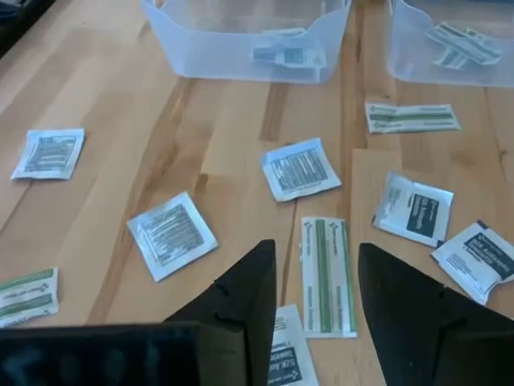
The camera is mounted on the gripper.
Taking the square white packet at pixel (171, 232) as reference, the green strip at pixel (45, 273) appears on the left side in the photo.
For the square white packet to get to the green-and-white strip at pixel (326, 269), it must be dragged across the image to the right.
